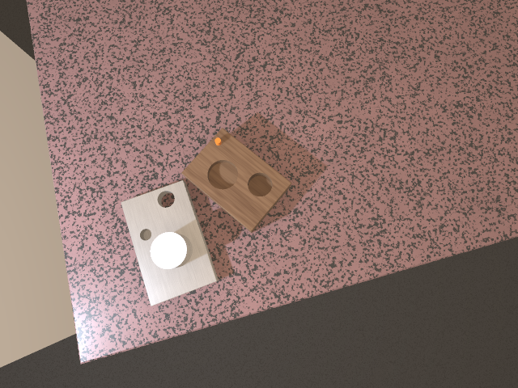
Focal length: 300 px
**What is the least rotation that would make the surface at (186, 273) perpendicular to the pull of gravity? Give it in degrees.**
0

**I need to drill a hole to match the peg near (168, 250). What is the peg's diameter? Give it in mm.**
38

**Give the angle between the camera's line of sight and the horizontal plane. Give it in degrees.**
79

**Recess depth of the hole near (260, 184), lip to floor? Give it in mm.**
14

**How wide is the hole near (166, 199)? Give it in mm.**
20

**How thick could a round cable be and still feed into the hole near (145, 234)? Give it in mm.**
13

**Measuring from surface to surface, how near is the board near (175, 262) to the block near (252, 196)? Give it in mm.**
4

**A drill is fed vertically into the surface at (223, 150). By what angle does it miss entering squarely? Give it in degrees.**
0

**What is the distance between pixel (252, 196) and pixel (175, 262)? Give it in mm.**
108

